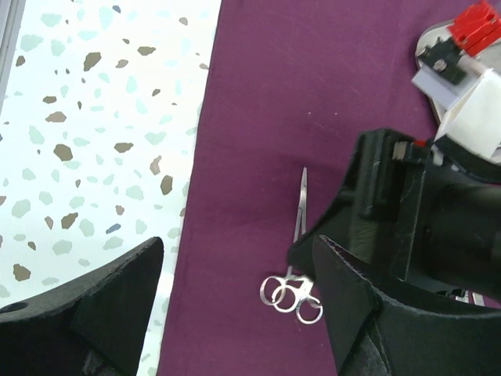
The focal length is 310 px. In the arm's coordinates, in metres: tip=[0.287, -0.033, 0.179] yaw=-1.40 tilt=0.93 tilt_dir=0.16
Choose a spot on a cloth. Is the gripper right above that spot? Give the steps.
Cloth: pixel (307, 74)
Where the gripper would land: (242, 229)
Offset right in the picture: about 0.069 m
Offset up in the picture: about 0.166 m
Picture right, in the arm's axes = (cos(yaw), sin(yaw)) = (cos(-1.40), sin(-1.40)) = (0.170, -0.985)
Picture up, in the arm's axes = (-sin(yaw), cos(yaw)) = (0.985, 0.170)
Move = offset right * picture right + offset up * picture up = 0.069 * (0.170, -0.985) + 0.166 * (0.985, 0.170) = (0.175, -0.040) m
Goal = tip + move = (0.287, -0.033) + (0.175, -0.040) = (0.462, -0.073) m
Length of the move = sqrt(0.175^2 + (-0.040)^2) = 0.180 m
Lined up (within 0.02 m)? 0.180 >= 0.02, so no
